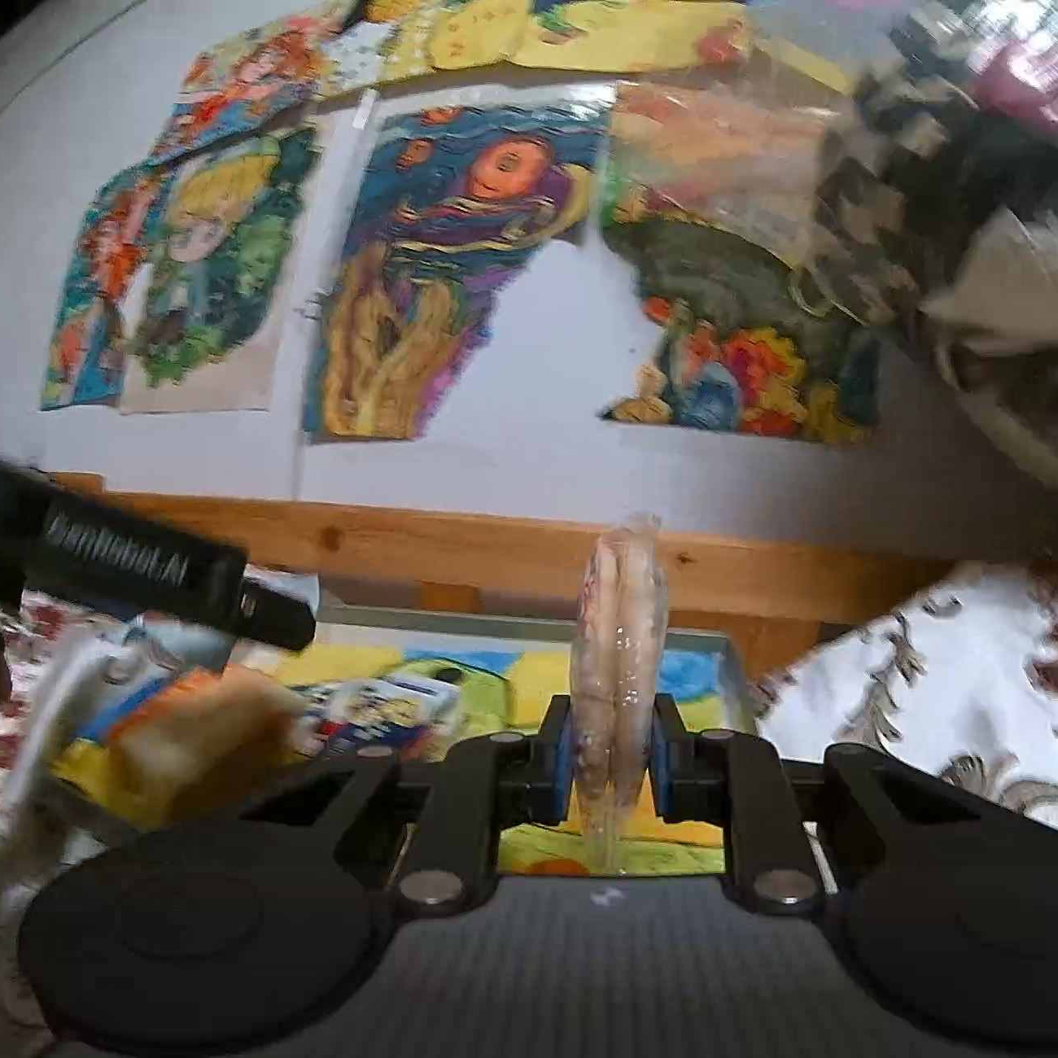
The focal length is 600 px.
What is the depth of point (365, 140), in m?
0.49
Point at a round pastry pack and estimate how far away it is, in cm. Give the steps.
Location: (620, 652)
Edges: (571, 686), (653, 699)
Size in pixels = sqrt((653 - 571)^2 + (699 - 686)^2) = 83 px
Real size ≈ 1.8 cm
Depth = focal length * real size / size in pixels = 600 * 1.8 / 83 = 13.0 cm
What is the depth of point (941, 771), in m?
0.23
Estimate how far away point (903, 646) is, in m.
0.31
